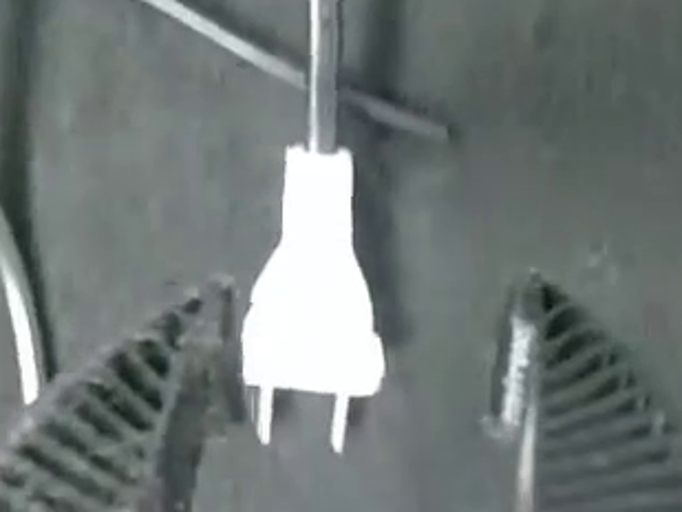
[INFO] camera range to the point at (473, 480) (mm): 169
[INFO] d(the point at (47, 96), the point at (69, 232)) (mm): 22
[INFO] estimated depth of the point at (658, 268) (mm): 157
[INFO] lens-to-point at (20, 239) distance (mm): 163
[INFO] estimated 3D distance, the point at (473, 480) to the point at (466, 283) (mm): 34
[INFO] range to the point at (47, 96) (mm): 156
